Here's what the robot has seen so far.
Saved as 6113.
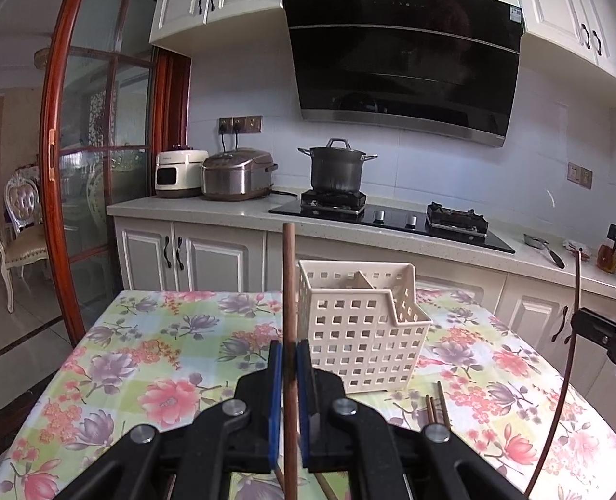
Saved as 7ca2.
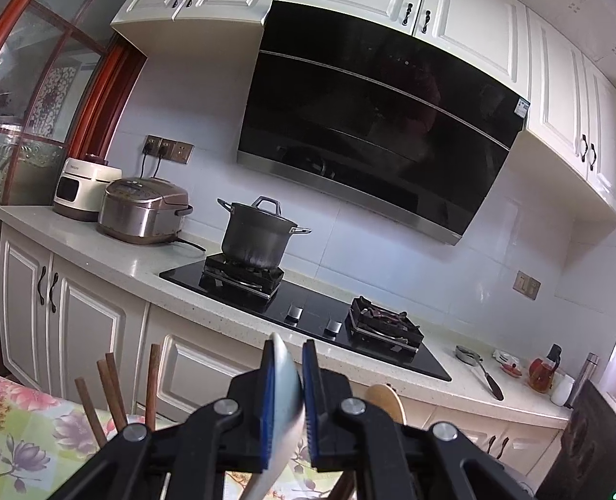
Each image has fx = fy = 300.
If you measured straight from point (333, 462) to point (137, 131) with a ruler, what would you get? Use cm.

About 151.6 centimeters.

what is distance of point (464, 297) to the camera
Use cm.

Roughly 116.9 centimeters from the viewpoint.

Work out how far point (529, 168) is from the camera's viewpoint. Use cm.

About 101.0 centimeters from the camera.

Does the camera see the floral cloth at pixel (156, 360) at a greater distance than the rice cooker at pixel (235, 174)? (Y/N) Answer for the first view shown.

N

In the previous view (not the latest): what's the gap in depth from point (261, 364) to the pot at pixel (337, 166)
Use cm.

Roughly 63.1 centimeters farther from the camera.

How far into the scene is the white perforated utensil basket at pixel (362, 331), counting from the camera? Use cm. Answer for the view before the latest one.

Roughly 30.4 centimeters.

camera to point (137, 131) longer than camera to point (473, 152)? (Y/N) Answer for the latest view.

Y

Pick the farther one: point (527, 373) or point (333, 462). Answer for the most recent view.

Point (527, 373) lies farther out.

